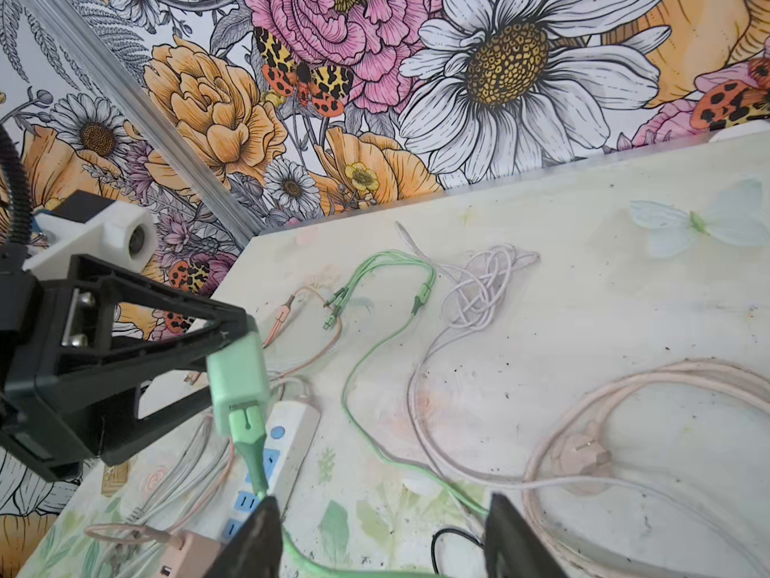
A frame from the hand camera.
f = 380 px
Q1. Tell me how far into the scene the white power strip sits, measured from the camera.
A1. 41.5 centimeters

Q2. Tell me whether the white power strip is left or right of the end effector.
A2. left

